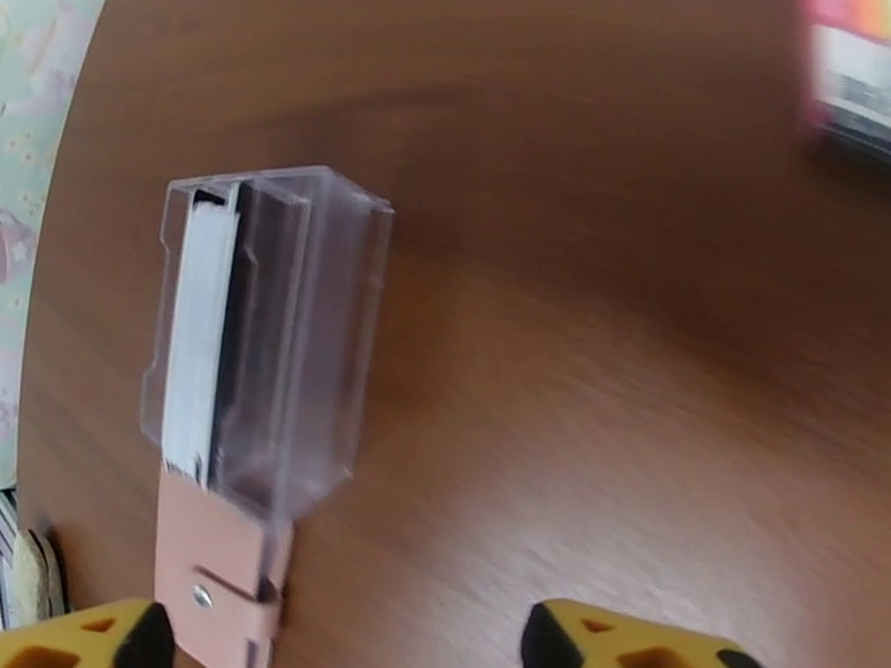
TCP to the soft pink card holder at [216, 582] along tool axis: 4.1 inches.
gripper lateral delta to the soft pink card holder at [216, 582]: Left: 2.8 inches.
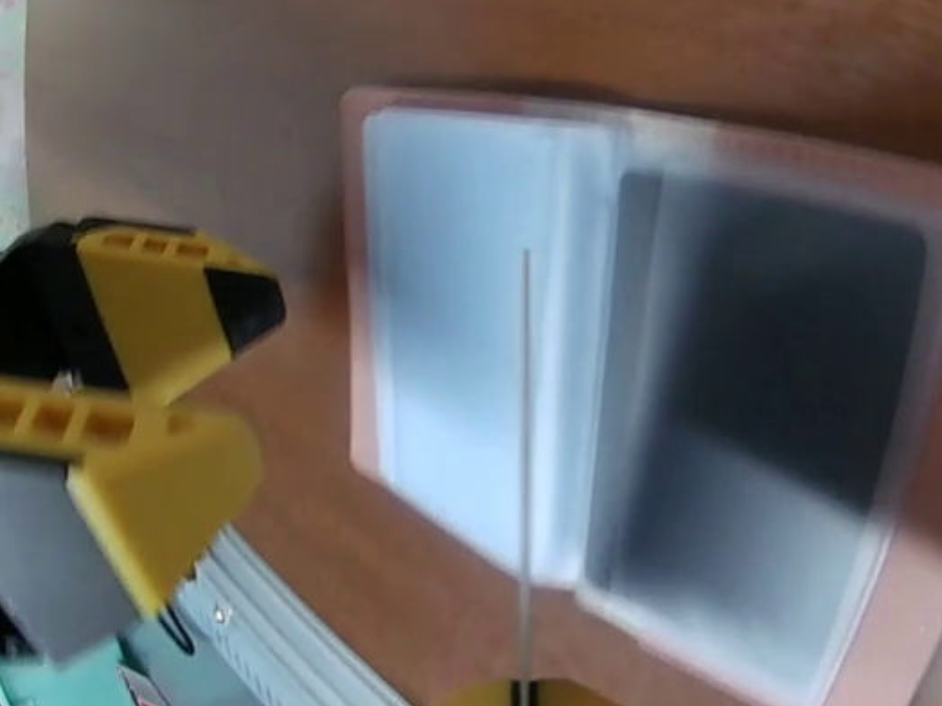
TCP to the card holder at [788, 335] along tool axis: 1.7 inches.
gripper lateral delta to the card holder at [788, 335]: Right: 1.4 inches.
